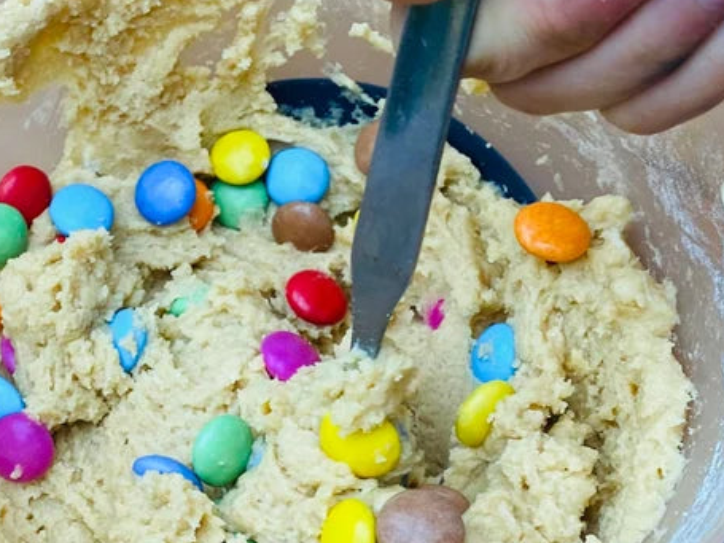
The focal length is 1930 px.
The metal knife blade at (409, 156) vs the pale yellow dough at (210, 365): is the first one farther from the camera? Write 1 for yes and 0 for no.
0
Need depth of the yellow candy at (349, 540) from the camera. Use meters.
0.332 meters.
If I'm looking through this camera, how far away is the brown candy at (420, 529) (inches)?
12.9 inches.
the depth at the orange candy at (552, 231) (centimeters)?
35.9 centimeters.
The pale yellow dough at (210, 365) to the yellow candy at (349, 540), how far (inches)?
1.9 inches.
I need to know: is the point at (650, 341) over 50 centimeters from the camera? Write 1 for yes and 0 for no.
0
